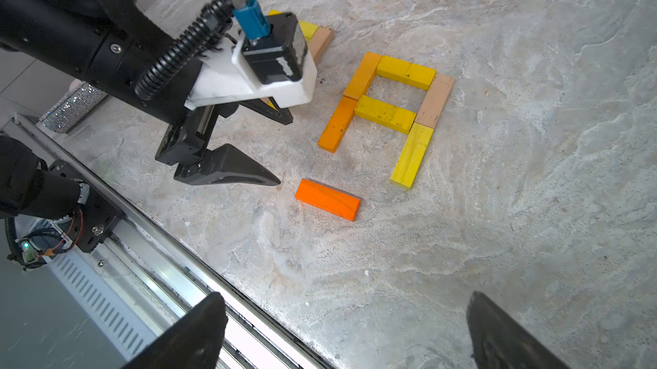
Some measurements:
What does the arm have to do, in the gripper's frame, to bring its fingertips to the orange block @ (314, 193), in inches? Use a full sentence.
The TCP reaches the orange block @ (314, 193) after a tool-frame translation of 1.6 in to the left, 4.0 in down and 9.0 in forward.
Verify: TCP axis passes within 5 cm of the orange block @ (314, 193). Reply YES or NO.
NO.
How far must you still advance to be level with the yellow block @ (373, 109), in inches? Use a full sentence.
The along-axis distance from the fingertips to the yellow block @ (373, 109) works out to 12.2 in.
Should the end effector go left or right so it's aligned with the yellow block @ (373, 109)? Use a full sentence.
Relative to the gripper, the yellow block @ (373, 109) is on the right.
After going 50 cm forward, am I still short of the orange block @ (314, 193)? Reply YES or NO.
NO.
